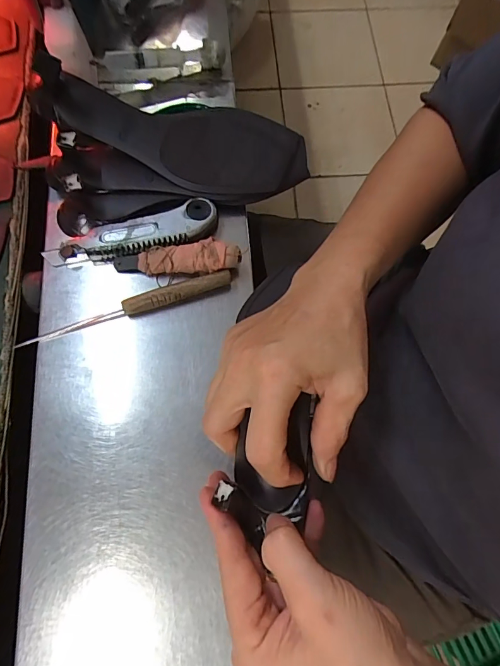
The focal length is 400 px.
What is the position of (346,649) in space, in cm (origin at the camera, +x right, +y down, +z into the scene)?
(4.3, 14.1, 18.0)

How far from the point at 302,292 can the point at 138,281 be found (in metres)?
0.189

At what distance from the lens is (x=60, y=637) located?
0.290 meters

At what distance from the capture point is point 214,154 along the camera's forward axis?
0.385 m

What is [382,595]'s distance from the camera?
0.393m

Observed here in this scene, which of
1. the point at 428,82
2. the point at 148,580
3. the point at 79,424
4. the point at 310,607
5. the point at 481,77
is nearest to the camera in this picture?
the point at 310,607

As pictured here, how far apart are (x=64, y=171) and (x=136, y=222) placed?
8.6 cm

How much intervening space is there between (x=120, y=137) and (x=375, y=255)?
27.5 centimetres

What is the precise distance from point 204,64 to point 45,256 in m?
0.284

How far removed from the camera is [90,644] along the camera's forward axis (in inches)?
11.37

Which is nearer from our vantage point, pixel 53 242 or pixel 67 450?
pixel 67 450

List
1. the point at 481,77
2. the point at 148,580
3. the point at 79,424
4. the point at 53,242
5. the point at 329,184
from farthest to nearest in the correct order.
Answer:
the point at 329,184 > the point at 53,242 > the point at 79,424 > the point at 148,580 > the point at 481,77

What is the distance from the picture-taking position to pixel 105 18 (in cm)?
47.2

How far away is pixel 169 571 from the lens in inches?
11.97

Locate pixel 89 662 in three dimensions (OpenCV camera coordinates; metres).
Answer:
(-0.115, 0.236, 0.286)

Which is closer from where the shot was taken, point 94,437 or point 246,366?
point 246,366

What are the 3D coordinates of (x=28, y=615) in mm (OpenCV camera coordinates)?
(-163, 207, 292)

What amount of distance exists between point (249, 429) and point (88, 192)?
0.295 metres

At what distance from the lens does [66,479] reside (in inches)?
12.58

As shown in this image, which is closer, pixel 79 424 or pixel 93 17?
pixel 79 424

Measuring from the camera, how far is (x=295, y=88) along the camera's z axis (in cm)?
153.6

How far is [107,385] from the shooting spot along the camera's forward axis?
1.135 feet

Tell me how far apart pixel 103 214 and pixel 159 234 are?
69mm
